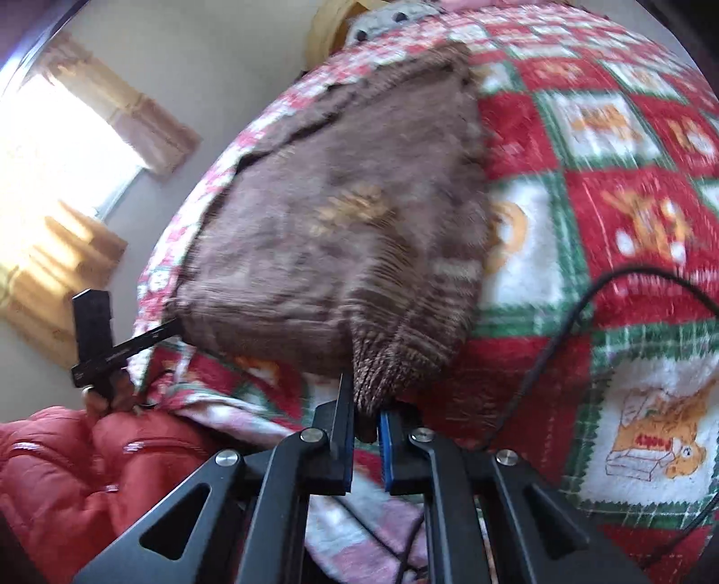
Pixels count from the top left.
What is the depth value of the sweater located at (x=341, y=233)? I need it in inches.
5.8 in from the camera.
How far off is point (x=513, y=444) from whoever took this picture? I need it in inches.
About 3.6 in from the camera.
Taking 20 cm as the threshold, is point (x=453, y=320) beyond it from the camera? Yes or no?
no
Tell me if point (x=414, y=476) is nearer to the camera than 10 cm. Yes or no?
yes
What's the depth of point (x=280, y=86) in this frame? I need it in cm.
162.7 cm from the camera.
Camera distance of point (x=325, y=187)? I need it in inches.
Maybe 7.7 in.
